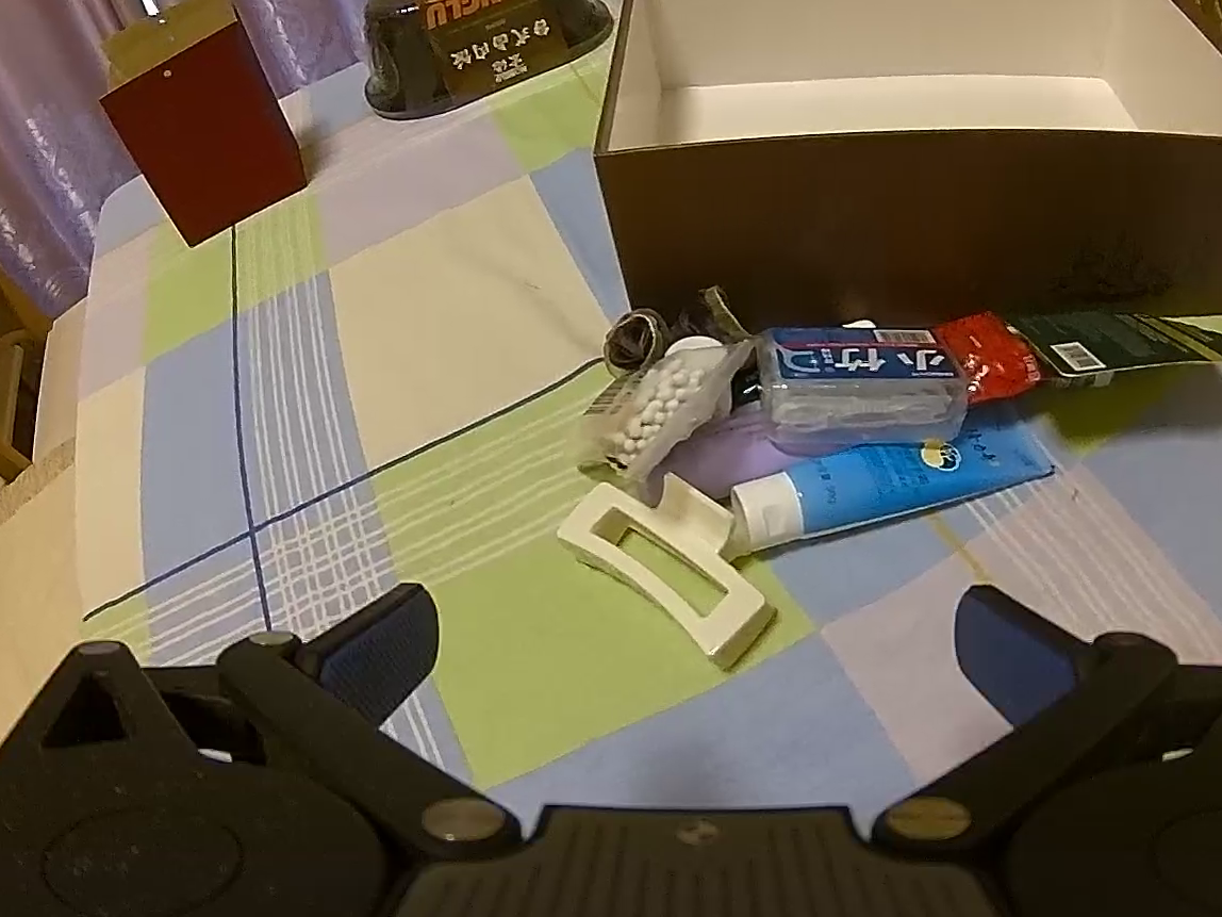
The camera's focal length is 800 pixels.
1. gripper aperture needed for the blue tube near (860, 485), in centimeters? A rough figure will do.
I'd estimate 3 centimeters.
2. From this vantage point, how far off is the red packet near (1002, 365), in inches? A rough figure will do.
Roughly 13 inches from the viewpoint.
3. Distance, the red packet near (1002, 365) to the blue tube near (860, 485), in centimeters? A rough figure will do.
Around 9 centimeters, point to point.
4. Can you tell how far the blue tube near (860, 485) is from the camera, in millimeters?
Maybe 315 millimeters.
